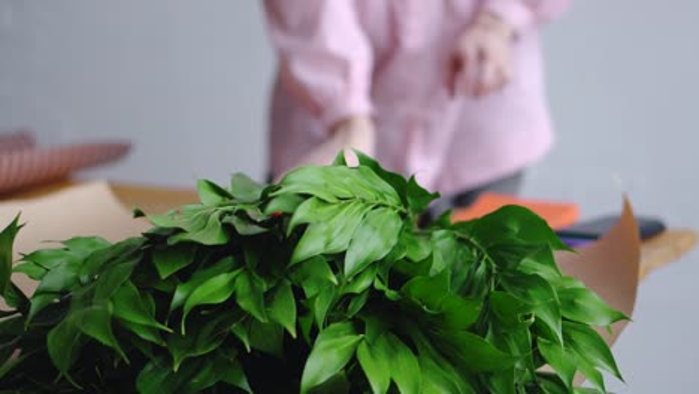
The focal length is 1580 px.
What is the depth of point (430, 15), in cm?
271.1
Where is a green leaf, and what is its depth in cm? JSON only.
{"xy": [516, 229], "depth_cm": 151.4}
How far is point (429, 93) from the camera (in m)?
2.77
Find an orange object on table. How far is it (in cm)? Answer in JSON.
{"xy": [538, 206], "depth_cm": 230.2}
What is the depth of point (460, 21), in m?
2.71
